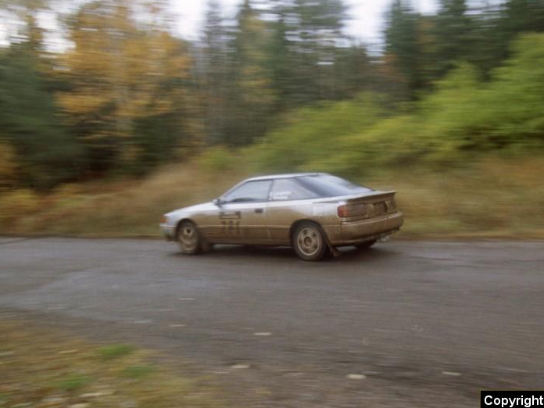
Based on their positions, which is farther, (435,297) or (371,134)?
(371,134)

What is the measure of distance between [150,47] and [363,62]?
9.89 meters

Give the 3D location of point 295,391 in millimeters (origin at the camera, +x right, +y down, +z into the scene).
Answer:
(177, 1386, 4150)

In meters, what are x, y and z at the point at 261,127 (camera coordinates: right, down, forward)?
(-0.47, -3.45, 25.14)

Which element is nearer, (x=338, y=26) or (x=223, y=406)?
(x=223, y=406)

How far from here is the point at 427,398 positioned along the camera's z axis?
12.9 feet

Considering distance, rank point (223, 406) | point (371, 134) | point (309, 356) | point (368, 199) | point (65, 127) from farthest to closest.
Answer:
1. point (65, 127)
2. point (371, 134)
3. point (368, 199)
4. point (309, 356)
5. point (223, 406)

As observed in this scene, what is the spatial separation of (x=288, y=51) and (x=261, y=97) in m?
2.59

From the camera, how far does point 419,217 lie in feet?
42.8

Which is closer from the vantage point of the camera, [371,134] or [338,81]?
[371,134]

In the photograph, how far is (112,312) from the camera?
6.97 metres

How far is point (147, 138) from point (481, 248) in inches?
695

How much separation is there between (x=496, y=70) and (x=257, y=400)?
608 inches

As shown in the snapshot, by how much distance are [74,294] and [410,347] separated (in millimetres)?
5243

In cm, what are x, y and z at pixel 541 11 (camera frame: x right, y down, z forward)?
(920, -658, 1883)

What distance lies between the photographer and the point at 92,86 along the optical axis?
24371mm

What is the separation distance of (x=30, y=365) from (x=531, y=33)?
1655cm

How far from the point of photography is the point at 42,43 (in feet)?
81.1

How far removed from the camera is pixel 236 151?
2324 centimetres

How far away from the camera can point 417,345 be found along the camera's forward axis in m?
4.97

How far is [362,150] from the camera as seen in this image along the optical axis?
54.5 feet

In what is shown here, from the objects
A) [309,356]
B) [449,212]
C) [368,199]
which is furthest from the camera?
[449,212]

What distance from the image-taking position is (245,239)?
10.3 m
